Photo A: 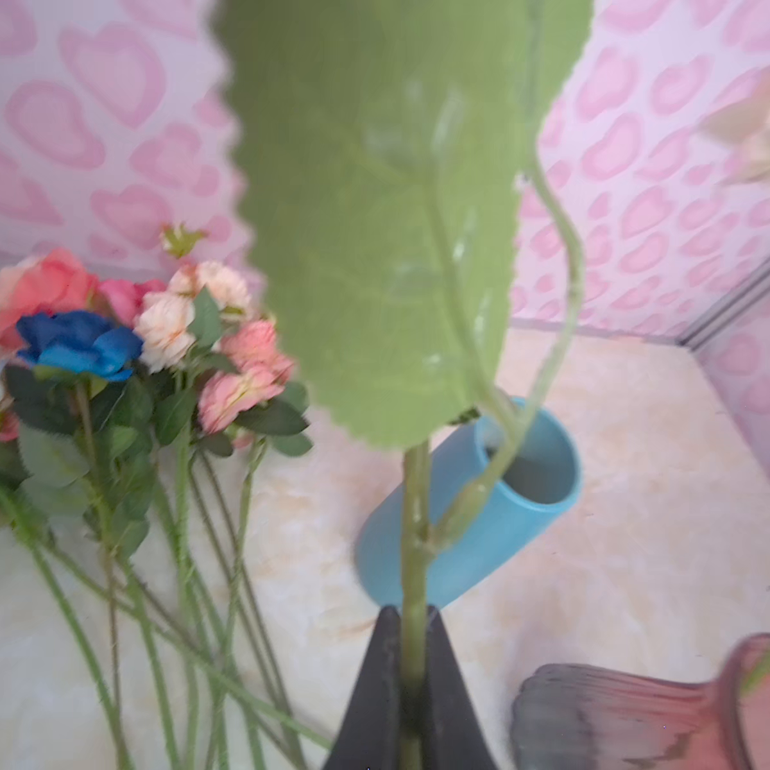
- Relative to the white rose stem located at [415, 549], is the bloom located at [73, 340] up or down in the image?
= up
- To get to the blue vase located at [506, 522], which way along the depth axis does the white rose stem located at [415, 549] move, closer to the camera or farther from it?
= farther
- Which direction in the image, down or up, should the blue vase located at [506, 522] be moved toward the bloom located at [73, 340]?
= up
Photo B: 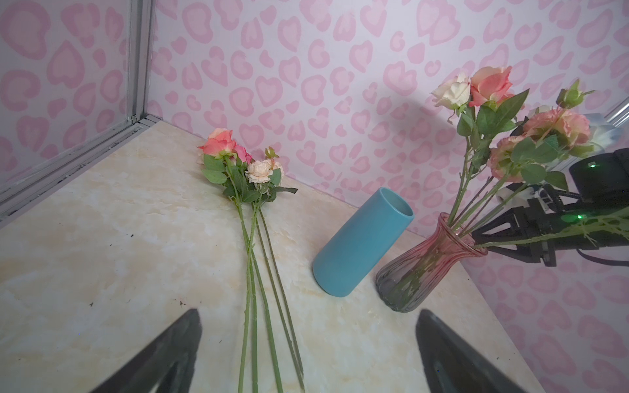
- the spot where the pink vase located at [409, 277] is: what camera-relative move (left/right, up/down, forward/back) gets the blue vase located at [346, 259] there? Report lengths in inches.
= right by 5.7; down by 2.1; forward by 2.6
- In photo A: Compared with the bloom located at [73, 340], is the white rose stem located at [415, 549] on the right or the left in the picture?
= right
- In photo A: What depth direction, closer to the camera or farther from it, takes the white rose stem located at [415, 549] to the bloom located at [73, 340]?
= farther
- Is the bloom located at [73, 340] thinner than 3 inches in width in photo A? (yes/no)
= yes
